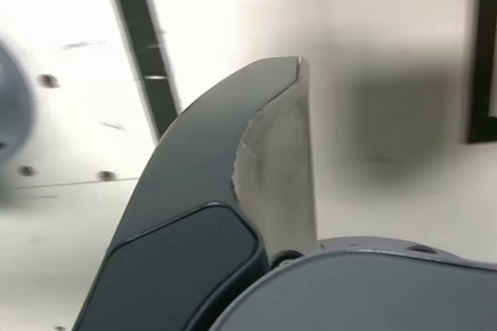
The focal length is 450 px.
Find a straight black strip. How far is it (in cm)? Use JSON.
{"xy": [136, 10], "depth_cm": 23.9}
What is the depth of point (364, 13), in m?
0.240
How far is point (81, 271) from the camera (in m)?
0.325
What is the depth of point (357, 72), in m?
0.255
